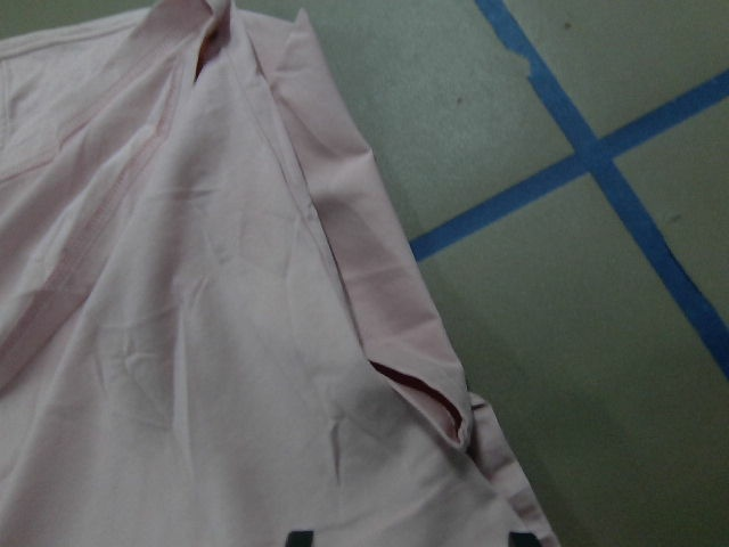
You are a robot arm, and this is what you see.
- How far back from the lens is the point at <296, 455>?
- 22.0 cm.
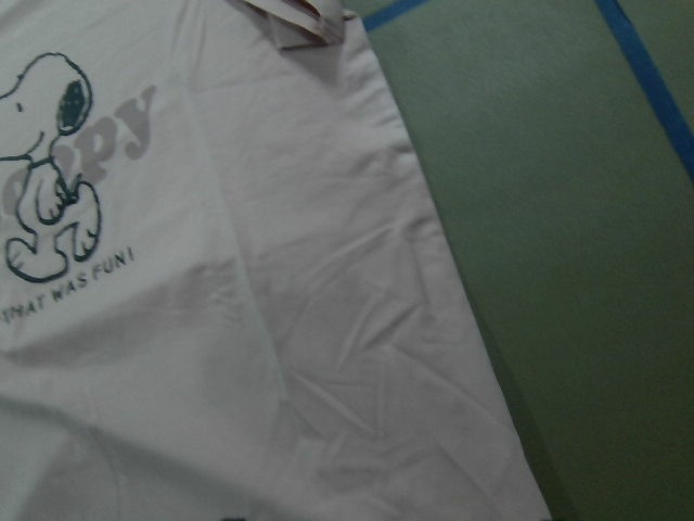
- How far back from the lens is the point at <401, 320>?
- 26.4 cm.
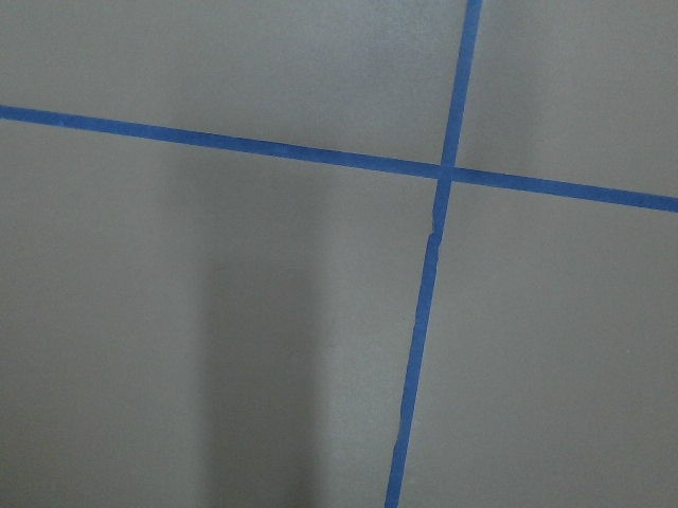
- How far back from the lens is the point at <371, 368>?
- 36.8 cm.
